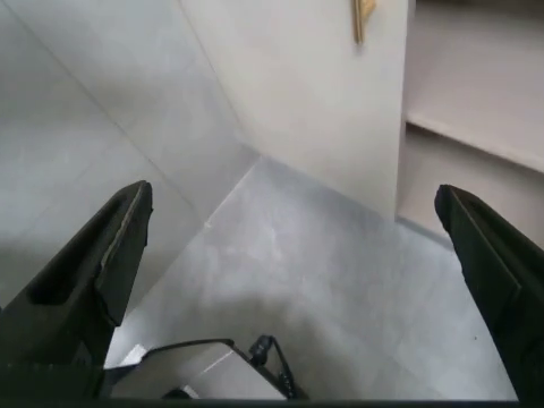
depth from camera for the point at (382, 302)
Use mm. It's 795 millimeters away.
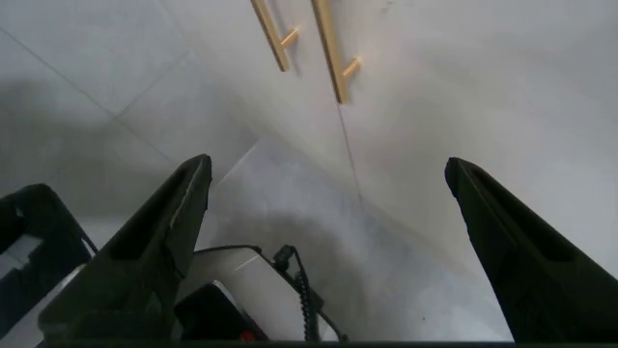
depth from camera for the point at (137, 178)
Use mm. It's 726 millimeters away.
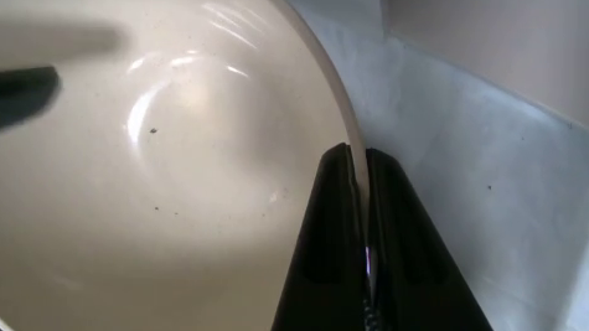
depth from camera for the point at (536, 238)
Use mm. It's 569 millimeters away.
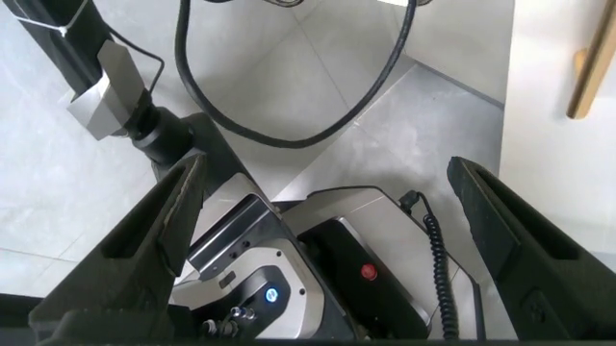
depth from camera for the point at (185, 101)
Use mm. It's 665 millimeters away.
